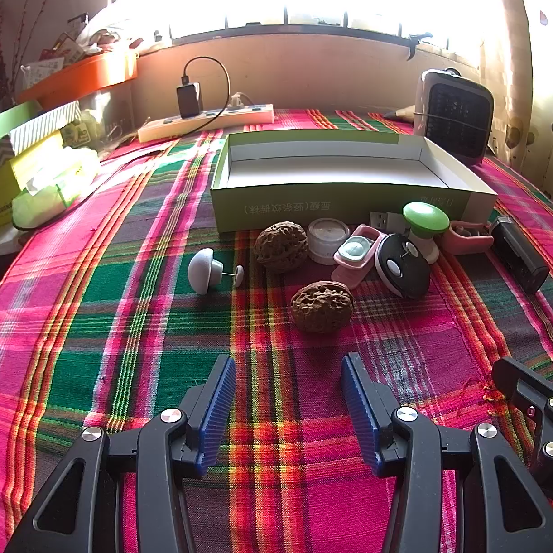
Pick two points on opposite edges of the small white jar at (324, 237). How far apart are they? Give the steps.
Actual span ≈ 3.1 cm
Edges: (312, 260), (335, 218)
Span in the image = √((335 − 312)² + (260 − 218)²) = 48 px
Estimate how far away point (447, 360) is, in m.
0.12
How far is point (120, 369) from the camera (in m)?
0.12
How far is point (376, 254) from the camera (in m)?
0.15
